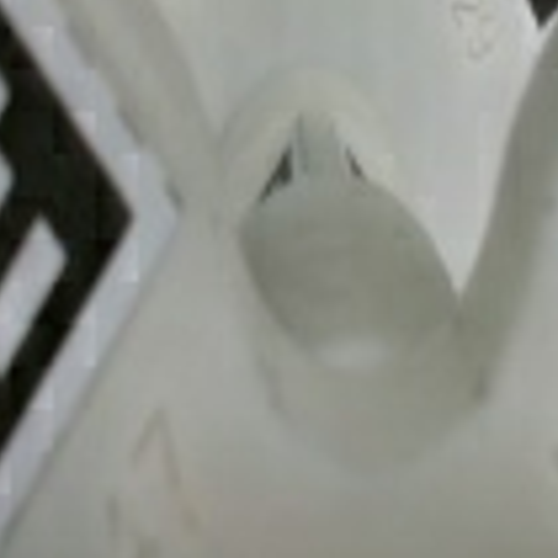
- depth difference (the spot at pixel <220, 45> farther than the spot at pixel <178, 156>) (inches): 4.2
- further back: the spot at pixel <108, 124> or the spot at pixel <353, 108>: spot at pixel <353, 108>
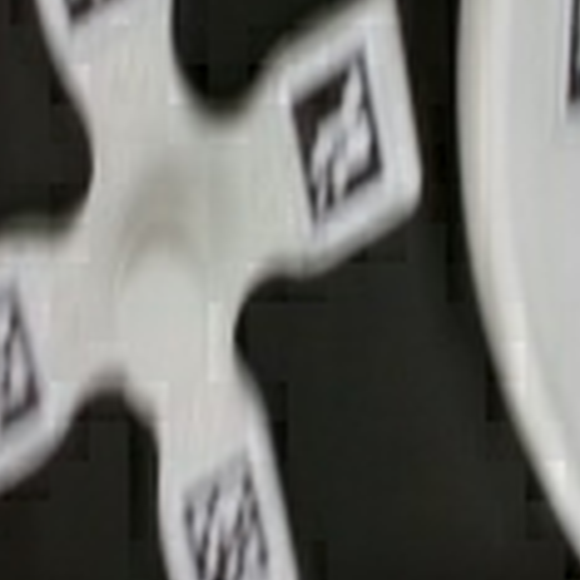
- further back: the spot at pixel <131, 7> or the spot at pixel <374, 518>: spot at pixel <374, 518>
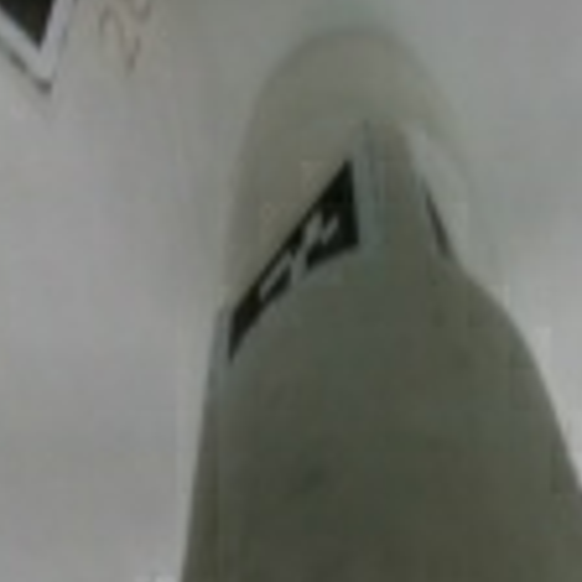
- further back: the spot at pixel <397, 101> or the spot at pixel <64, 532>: spot at pixel <64, 532>
